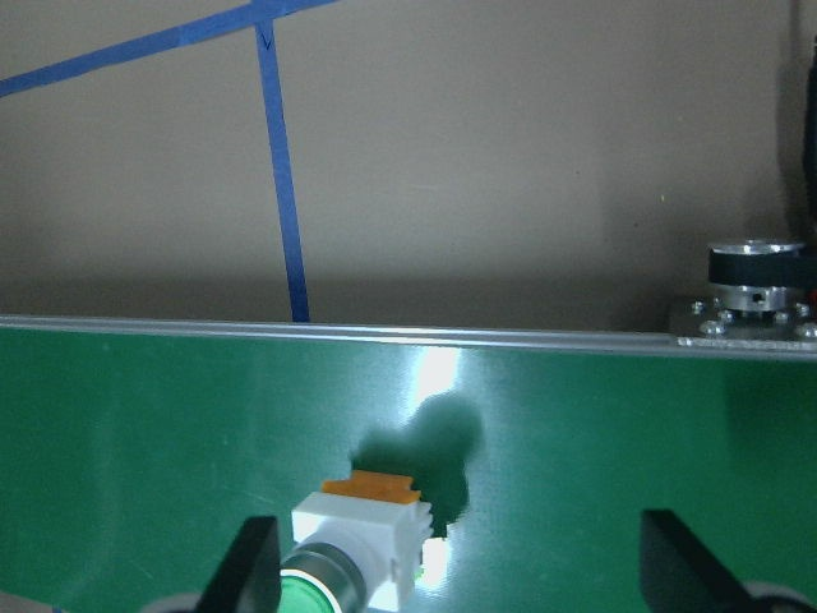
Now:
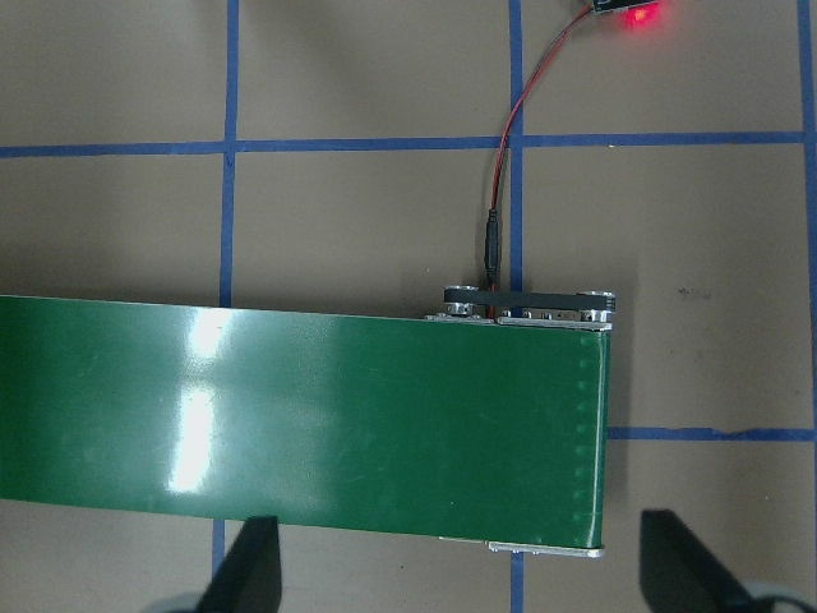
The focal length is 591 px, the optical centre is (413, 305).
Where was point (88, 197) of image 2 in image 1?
[90, 142]
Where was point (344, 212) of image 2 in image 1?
[476, 99]
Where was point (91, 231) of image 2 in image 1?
[104, 195]
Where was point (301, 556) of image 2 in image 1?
out of view
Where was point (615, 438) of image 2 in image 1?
out of view
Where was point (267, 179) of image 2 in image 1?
[331, 59]
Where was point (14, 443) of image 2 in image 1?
[35, 534]
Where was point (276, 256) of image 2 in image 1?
[365, 202]
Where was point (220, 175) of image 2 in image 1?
[255, 68]
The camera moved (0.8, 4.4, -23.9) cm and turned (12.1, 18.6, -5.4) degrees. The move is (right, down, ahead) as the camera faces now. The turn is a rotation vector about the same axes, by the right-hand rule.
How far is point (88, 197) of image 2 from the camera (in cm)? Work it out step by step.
Same point in image 1: (90, 142)
Lens distortion: small
Without the rotation = (90, 142) rotated by (-12.1, -18.6, 5.4) degrees = (-182, 199)
Parallax in x = -182 - 88 = -270 px
Pixels from centre = -182 - 413 = -595 px
Depth = (focal length * move right - pixels from centre * move ahead) / parallax = (591 * 0.8 - (-595) * (-23.9)) / (-270) = (472.8 - 14220.5) / (-270) = -13747.7 / (-270) = 50.9 cm
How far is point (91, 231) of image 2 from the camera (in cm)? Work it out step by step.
Same point in image 1: (104, 195)
Lens distortion: small
Without the rotation = (104, 195) rotated by (-12.1, -18.6, 5.4) degrees = (-179, 264)
Parallax in x = -179 - 91 = -270 px
Pixels from centre = -179 - 413 = -592 px
Depth = (focal length * move right - pixels from centre * move ahead) / parallax = (591 * 0.8 - (-592) * (-23.9)) / (-270) = (472.8 - 14148.8) / (-270) = -13676 / (-270) = 50.7 cm
